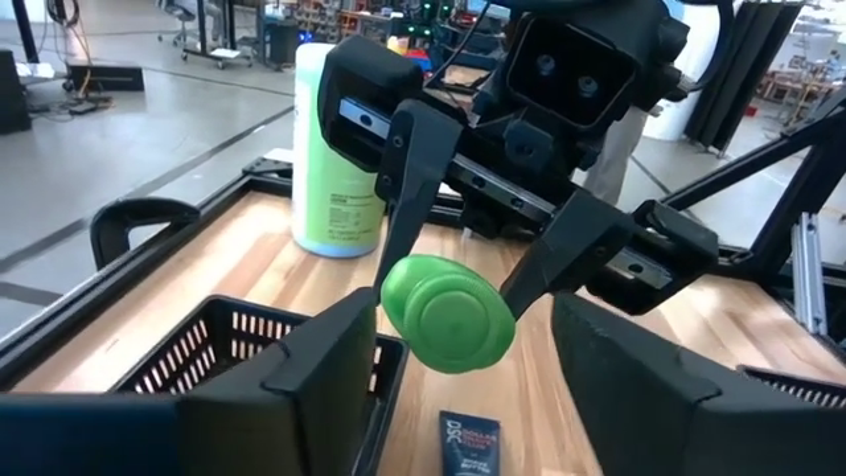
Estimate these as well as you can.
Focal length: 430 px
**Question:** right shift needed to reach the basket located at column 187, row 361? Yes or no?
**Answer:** No.

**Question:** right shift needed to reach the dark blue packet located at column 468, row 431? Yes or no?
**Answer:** Yes.

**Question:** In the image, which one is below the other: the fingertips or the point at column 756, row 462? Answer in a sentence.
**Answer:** In the image, the point at column 756, row 462 is below the fingertips.

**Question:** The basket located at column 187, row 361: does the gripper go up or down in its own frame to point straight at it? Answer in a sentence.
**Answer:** It's down.

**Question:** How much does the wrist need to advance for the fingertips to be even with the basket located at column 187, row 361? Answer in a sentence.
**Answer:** The basket located at column 187, row 361 is 15.0 centimeters ahead.

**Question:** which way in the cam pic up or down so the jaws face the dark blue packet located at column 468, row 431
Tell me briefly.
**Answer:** In the picture, down.

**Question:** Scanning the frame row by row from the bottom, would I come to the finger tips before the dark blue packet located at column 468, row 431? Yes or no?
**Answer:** No.

